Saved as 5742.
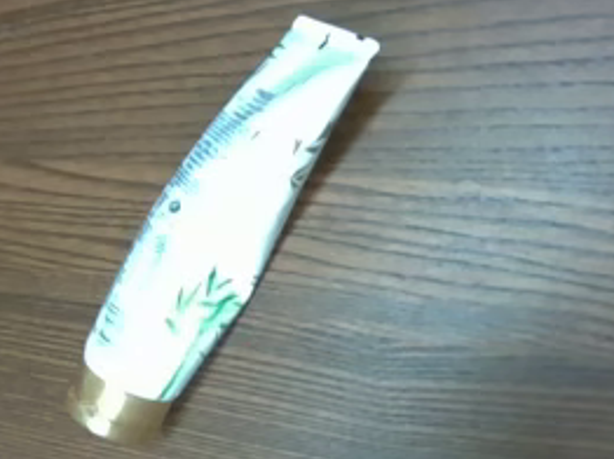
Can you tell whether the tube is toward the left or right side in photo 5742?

left

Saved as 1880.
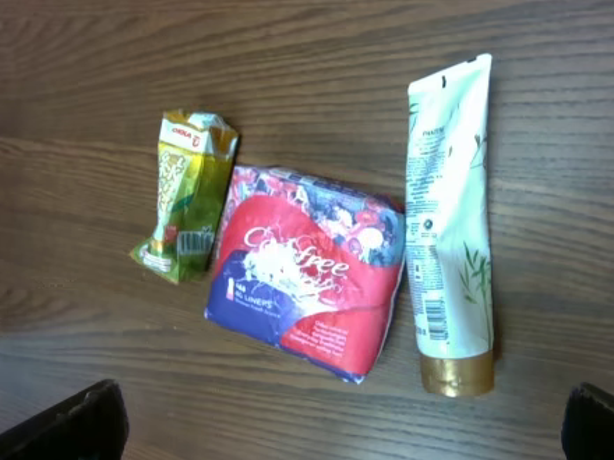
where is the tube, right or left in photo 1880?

right

